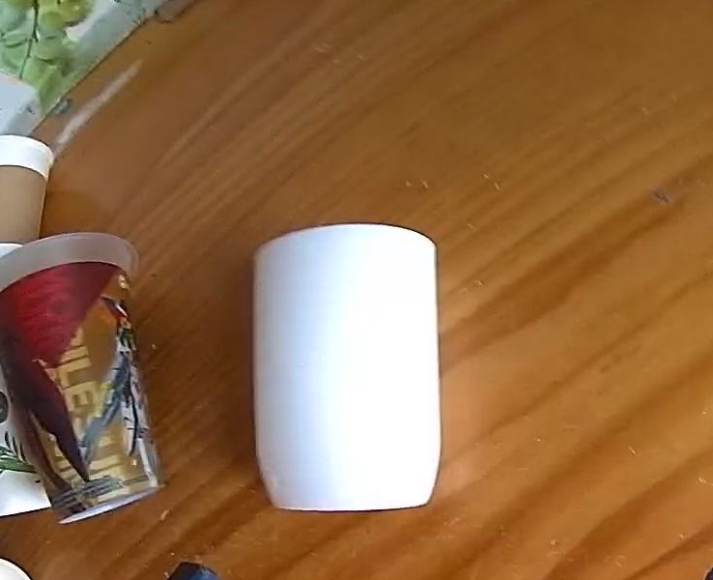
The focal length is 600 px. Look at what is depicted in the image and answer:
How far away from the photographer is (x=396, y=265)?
178 millimetres

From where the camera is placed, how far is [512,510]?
19.4cm

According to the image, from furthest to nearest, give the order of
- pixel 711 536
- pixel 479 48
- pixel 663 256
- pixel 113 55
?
pixel 113 55
pixel 479 48
pixel 663 256
pixel 711 536

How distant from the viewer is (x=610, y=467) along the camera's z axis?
0.603 ft

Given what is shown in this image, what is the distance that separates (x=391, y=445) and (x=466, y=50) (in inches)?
7.06

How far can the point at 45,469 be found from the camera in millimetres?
216

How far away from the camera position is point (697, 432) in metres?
0.174

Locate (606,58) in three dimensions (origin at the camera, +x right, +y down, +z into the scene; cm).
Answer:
(9.9, -10.2, 22.4)

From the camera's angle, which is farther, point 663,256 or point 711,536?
point 663,256

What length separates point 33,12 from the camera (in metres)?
0.361

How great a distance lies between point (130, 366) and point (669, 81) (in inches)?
9.83

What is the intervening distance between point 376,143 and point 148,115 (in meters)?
0.161

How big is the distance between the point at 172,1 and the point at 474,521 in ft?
1.207

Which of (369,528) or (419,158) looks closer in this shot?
(369,528)

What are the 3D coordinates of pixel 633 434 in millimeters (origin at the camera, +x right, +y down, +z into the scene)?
(94, 48, 183)

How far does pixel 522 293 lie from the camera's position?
0.700ft

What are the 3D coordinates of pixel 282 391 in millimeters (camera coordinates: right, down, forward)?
(-23, 31, 182)

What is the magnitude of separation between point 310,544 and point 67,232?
0.245 metres

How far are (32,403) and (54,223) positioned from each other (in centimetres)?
17.2

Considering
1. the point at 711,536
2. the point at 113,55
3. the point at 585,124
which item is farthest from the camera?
the point at 113,55

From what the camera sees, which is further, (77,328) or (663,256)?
(77,328)

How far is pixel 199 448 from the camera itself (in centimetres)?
25.9

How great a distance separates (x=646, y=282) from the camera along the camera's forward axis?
19.5 cm
